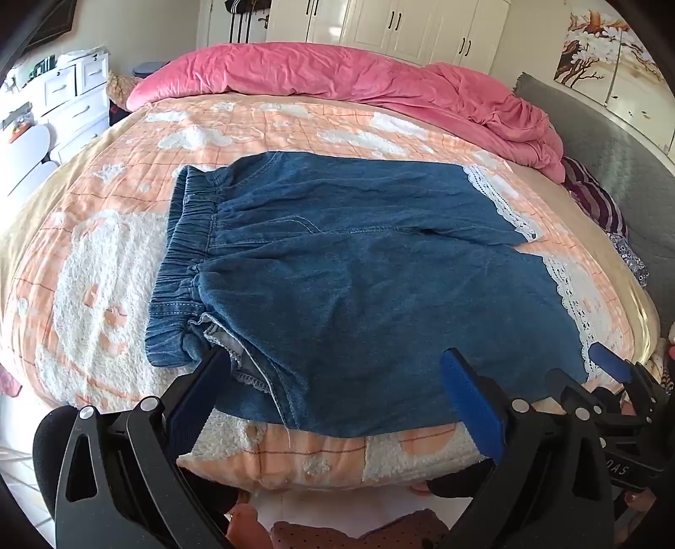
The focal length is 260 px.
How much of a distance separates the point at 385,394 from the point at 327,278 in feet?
0.318

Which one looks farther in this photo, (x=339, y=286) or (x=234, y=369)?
(x=339, y=286)

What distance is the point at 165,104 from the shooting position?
0.483m

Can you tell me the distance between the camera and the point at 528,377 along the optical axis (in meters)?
0.181

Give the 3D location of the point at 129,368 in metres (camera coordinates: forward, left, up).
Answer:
(0.136, 0.149, -0.065)

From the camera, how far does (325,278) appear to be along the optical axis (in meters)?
0.201

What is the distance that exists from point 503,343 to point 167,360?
0.270 metres

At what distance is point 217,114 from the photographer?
1.468 feet

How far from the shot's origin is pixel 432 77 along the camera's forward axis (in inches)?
28.27

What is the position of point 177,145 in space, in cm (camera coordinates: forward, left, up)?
(33.1, 26.2, 22.1)

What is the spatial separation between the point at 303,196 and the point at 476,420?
0.243 meters

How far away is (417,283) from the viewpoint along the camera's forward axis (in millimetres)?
222

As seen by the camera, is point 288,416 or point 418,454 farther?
point 418,454

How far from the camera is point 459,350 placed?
18.8 centimetres

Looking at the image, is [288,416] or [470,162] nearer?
[288,416]

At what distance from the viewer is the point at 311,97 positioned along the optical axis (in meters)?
0.674

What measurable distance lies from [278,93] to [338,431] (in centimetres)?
84.9
